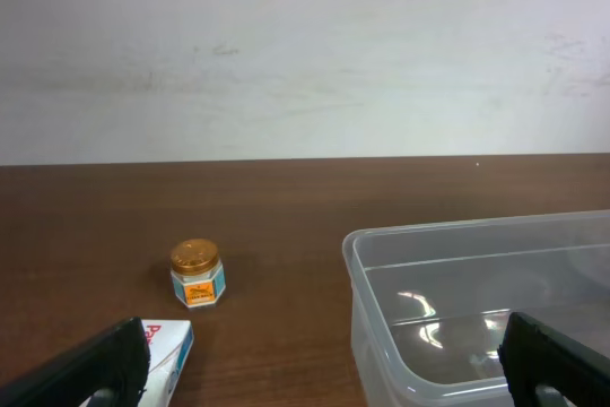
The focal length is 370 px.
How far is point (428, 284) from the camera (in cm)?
29.7
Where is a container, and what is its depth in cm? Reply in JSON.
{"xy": [444, 276], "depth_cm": 29.6}
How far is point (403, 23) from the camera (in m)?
0.553
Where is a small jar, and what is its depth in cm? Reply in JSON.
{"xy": [198, 271], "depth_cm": 30.5}
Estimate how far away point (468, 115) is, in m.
0.641
